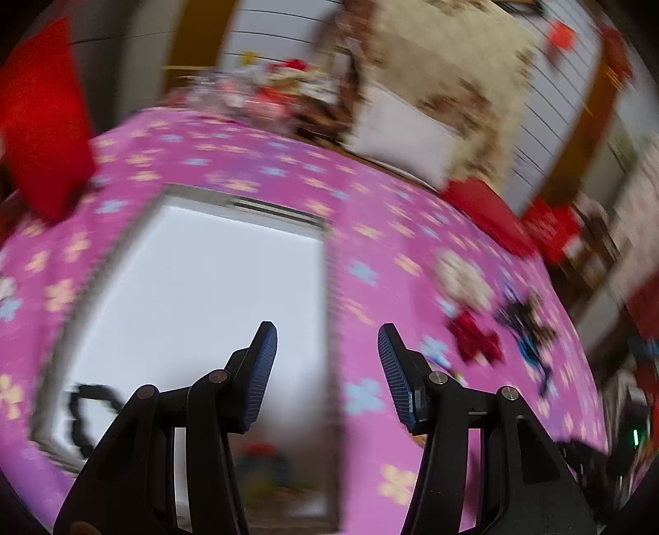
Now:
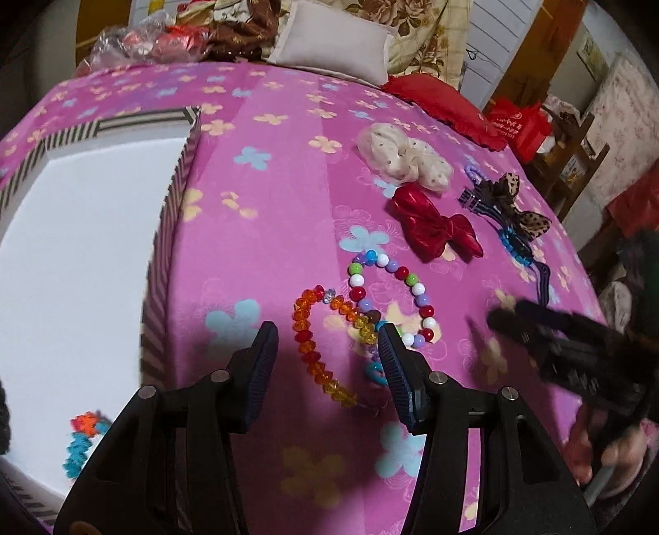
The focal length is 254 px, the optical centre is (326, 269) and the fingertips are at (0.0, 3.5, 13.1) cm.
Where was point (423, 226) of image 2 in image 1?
[468, 340]
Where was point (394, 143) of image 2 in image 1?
[454, 269]
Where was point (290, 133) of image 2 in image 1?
[383, 249]
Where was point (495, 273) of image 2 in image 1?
[511, 376]
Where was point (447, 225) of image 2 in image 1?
[484, 341]
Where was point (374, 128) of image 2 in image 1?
[441, 254]
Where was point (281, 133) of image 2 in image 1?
[377, 249]
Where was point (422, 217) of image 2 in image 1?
[470, 334]
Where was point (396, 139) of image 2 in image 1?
[455, 266]
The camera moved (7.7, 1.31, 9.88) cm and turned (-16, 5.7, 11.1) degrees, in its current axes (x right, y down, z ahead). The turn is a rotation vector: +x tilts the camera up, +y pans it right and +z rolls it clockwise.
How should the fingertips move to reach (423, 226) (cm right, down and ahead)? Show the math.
Same point in image 1: (468, 340)
Lens distortion: too large to triangulate
Estimated depth ~ 20.9 cm
Right of the camera ~ 8.5 cm
Down from the camera ~ -3.7 cm
Offset = (right, down, depth) - fingertips = (8.5, -3.7, 20.9) - (0.0, 3.5, 13.1) = (8.5, -7.2, 7.8) cm
Would the fingertips close on that exact spot? no
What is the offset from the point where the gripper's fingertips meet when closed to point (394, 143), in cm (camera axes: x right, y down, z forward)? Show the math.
Same point in image 1: (454, 269)
Lens distortion: too large to triangulate
Estimated depth ~ 26.5 cm
Right of the camera ~ 8.1 cm
Down from the camera ~ -14.8 cm
Offset = (right, down, depth) - fingertips = (8.1, -14.8, 26.5) - (0.0, 3.5, 13.1) = (8.1, -18.3, 13.4) cm
Would the fingertips close on that exact spot? no
